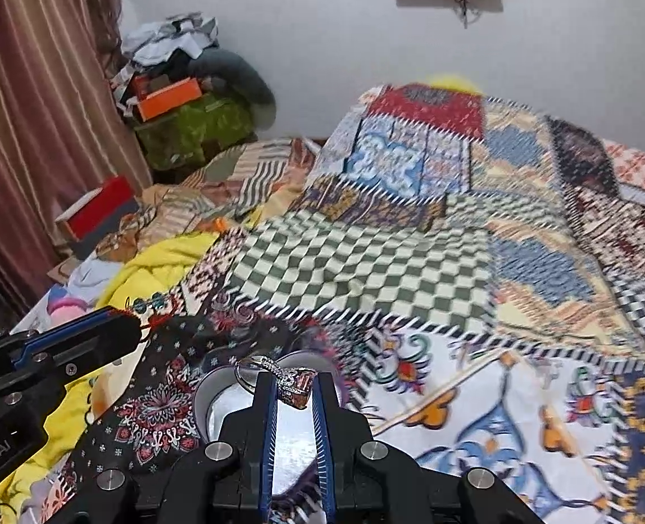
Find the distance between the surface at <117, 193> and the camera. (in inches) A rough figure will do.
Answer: 41 inches from the camera.
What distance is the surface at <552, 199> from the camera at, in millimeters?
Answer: It's roughly 481 millimeters from the lens.
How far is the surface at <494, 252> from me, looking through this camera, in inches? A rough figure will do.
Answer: 12 inches, roughly.
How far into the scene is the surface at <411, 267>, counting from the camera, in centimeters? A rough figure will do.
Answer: Roughly 29 centimeters from the viewpoint.
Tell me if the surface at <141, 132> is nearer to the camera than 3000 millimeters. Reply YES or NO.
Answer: YES
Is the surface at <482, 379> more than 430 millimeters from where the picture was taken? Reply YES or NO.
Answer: NO
